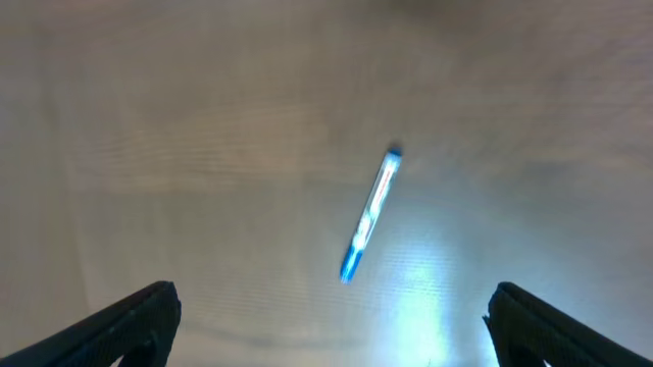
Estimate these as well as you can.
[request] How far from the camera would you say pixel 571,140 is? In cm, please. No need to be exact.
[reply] approx. 27 centimetres
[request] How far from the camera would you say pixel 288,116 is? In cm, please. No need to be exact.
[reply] approx. 36 centimetres
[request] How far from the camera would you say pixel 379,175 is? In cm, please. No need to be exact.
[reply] approx. 33 centimetres
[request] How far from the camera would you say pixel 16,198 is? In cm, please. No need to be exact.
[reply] approx. 51 centimetres
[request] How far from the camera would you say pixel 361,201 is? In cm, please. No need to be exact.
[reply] approx. 34 centimetres
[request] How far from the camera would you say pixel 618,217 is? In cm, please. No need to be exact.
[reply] approx. 27 centimetres
